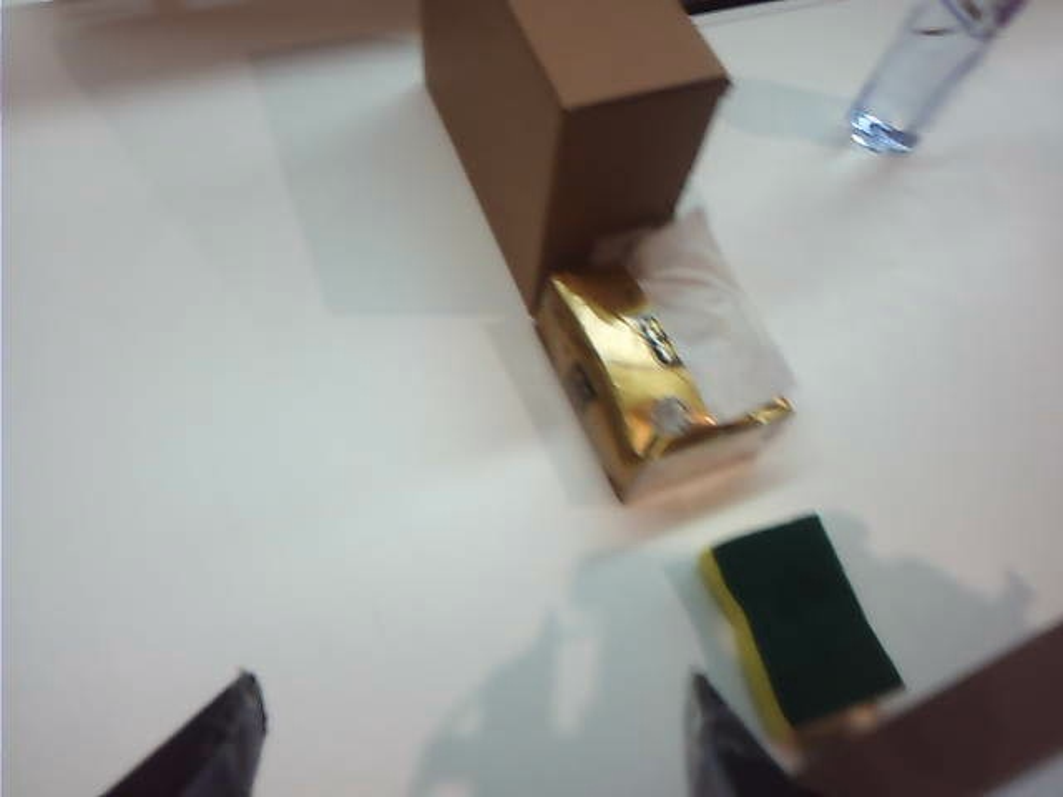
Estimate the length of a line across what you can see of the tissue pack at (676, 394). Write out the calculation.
True size ~ 13.1 cm
Edges: (614, 267), (711, 466)
Size in the image = sqrt((711 - 614)**2 + (466 - 267)**2) = 221 px
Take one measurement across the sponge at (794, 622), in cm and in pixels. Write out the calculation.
True size ~ 7.0 cm
Edges: (739, 648), (854, 596)
Size in the image = sqrt((854 - 739)**2 + (648 - 596)**2) = 126 px
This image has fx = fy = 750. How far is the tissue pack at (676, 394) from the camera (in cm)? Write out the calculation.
Depth = focal length * true size / size in the image = 750 * 13.1 / 221 = 44.5 cm
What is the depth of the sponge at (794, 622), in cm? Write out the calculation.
Depth = focal length * true size / size in the image = 750 * 7.0 / 126 = 41.7 cm
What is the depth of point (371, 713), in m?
0.377
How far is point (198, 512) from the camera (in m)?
0.413
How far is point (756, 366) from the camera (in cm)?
44.0
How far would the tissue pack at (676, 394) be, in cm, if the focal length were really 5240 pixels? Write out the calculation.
Depth = focal length * true size / size in the image = 5240 * 13.1 / 221 = 310.6 cm
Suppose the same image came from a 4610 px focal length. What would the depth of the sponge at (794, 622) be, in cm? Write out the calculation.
Depth = focal length * true size / size in the image = 4610 * 7.0 / 126 = 256.1 cm
